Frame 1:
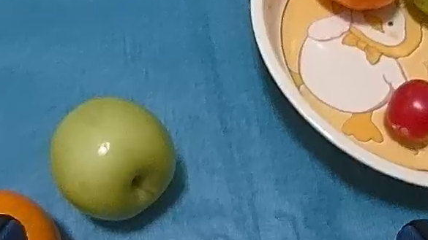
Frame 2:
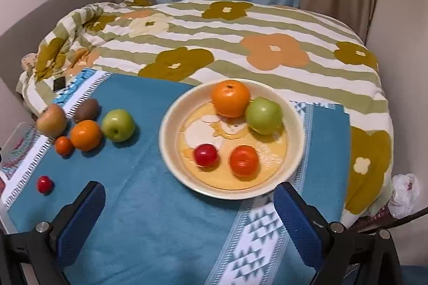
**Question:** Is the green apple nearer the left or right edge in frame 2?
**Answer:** left

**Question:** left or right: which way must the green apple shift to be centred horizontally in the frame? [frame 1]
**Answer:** right

